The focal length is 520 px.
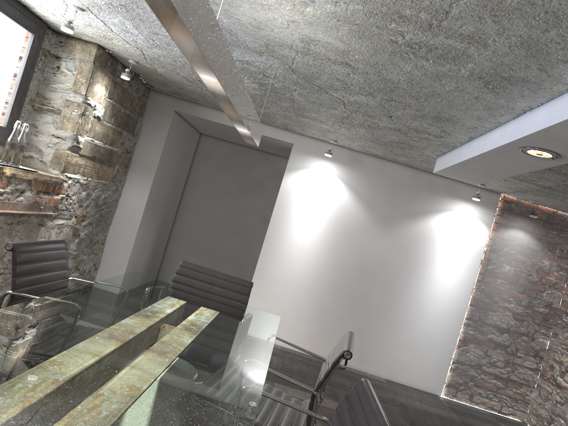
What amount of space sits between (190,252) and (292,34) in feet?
15.0

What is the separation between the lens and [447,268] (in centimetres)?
526

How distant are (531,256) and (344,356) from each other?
2749 mm

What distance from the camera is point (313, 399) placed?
6.76ft

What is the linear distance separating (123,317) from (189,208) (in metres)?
4.77

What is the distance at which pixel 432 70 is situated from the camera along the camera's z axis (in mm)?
2463

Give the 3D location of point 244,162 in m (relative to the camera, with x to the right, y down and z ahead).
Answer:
(-0.51, -0.65, 6.73)

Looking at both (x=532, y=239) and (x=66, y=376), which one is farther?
(x=532, y=239)

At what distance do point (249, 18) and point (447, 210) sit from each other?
344cm

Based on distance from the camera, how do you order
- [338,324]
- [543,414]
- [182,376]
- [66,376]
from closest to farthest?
[66,376]
[182,376]
[543,414]
[338,324]

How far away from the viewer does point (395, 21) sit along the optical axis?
6.78 feet

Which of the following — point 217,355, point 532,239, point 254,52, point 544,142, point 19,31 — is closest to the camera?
point 217,355

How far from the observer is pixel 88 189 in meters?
4.57

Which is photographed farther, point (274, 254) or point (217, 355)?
point (274, 254)

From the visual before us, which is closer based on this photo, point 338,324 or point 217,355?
point 217,355

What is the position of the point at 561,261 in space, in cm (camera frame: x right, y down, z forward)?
(197, 35, 366)

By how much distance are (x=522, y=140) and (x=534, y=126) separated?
6.8 inches

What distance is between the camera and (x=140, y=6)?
111 inches

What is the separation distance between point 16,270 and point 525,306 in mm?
3543

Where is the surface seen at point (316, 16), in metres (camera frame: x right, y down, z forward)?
(0.14, -0.86, 2.25)

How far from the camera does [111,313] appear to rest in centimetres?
205

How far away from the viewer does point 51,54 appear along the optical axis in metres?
4.06

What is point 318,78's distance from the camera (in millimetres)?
3187
